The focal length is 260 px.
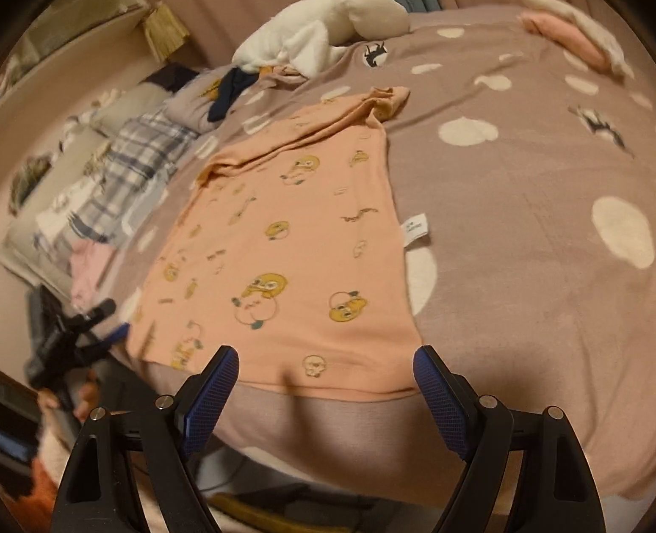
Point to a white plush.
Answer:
(330,22)

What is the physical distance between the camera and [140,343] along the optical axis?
0.786 ft

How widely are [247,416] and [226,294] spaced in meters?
0.100

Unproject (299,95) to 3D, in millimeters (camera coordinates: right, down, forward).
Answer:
(-63, -384, 490)

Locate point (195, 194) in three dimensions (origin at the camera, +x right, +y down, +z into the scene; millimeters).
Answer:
(-218, -120, 380)

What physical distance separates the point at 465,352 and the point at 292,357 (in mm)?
99

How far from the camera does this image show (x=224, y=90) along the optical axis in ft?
2.150

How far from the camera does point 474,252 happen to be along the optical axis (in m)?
0.140

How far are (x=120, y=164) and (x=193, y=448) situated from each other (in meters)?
0.934

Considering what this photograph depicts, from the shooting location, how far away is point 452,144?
0.674ft

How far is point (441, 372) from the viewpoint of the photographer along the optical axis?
8.4 cm

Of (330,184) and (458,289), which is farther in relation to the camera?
(330,184)

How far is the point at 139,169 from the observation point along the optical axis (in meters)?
0.639

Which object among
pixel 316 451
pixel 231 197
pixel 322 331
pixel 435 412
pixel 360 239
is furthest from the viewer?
pixel 231 197

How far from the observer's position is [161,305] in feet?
0.832

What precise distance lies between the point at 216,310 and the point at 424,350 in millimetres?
166

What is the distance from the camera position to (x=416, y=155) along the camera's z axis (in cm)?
21.6

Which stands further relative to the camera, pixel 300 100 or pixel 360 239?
pixel 300 100

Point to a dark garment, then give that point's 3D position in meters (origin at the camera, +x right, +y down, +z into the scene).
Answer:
(232, 90), at (-0.297, -0.554, 0.642)

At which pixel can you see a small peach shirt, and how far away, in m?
(286, 251), 0.204 m
